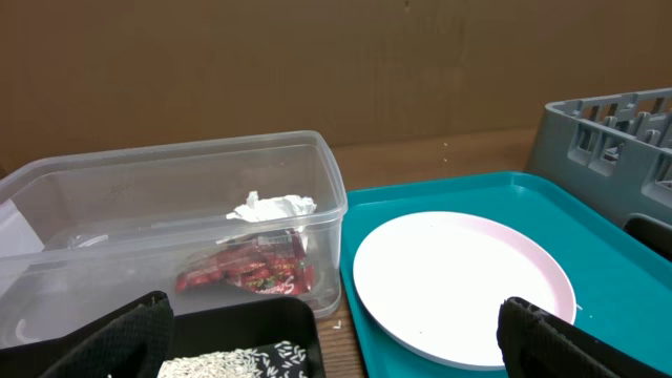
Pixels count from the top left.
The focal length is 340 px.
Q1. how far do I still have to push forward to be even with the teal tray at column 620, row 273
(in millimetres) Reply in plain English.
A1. Along the gripper's pointing direction, the teal tray at column 620, row 273 lies ahead of the fingertips by 188 mm.

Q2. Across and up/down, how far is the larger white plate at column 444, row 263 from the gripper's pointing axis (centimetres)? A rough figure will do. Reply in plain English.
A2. The alignment correction needed for the larger white plate at column 444, row 263 in the end effector's frame is 11 cm to the right and 14 cm down.

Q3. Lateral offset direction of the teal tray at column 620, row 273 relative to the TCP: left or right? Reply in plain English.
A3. With the gripper as reference, the teal tray at column 620, row 273 sits to the right.

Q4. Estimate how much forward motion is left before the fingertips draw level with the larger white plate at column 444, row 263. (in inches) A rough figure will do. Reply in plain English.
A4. The approach-axis offset between the TCP and the larger white plate at column 444, row 263 is 8 in.

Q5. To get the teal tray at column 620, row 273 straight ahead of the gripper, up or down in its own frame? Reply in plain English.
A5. In the gripper's frame, pointing straight at the teal tray at column 620, row 273 requires the gripper to move down.

